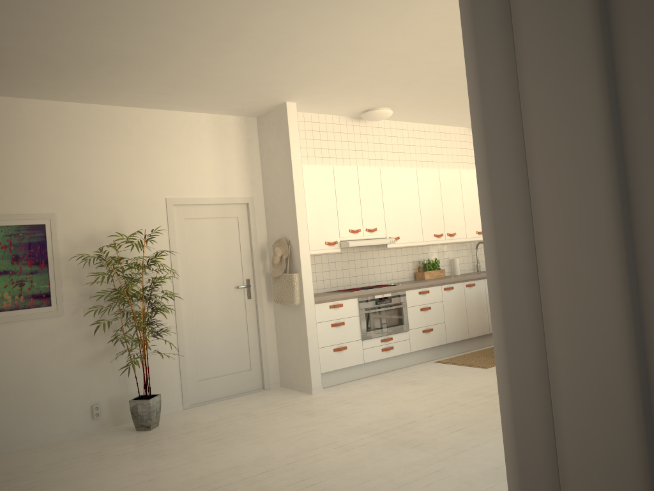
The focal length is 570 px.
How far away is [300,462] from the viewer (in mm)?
3696

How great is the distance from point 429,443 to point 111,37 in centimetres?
345

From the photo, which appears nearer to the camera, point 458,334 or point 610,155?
point 610,155

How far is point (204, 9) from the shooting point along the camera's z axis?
3.49 metres

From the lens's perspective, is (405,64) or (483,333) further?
(483,333)

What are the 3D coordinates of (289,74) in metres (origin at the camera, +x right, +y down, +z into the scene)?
(-0.32, -1.42, 4.83)

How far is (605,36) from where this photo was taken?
1.43 feet

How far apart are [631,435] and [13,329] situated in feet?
16.6

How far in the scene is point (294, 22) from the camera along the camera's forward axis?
3.78 metres

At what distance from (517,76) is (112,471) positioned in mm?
4067

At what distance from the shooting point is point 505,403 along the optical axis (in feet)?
1.99

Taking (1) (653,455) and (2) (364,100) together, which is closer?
(1) (653,455)

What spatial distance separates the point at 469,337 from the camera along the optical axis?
7008 mm

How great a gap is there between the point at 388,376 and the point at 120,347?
2.72 meters

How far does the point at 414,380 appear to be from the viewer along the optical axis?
227 inches

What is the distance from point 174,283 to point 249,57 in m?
2.29

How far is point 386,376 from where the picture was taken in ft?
19.9

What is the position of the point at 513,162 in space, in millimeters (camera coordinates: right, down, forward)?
(191, -81, 582)

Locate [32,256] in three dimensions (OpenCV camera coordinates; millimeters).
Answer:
(-2464, 123, 4745)

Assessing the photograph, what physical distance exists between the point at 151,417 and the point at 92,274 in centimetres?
136

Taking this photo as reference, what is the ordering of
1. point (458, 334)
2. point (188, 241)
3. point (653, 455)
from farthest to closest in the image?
point (458, 334) → point (188, 241) → point (653, 455)

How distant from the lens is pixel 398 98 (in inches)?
231

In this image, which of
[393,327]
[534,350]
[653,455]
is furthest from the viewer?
[393,327]
